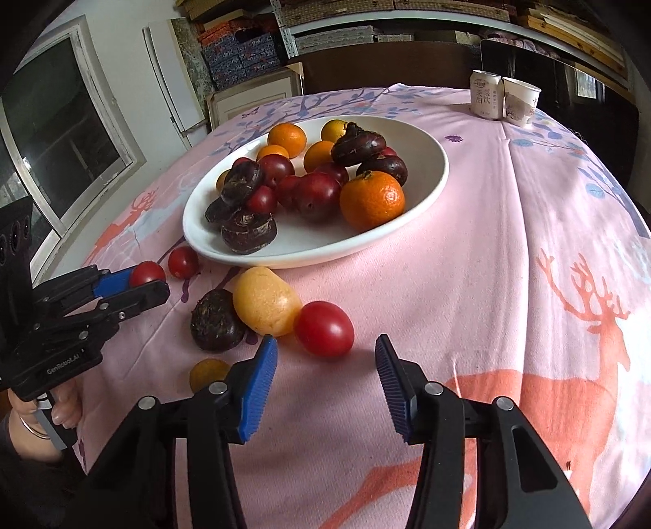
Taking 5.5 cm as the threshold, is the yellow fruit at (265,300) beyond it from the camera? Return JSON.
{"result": true}
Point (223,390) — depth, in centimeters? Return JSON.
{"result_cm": 7.3}
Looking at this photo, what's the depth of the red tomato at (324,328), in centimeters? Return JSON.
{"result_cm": 12.2}
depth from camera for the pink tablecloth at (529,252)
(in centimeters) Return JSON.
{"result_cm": 14.1}
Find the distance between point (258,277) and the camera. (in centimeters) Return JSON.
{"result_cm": 13.5}
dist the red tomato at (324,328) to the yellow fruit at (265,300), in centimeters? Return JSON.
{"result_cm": 3.5}
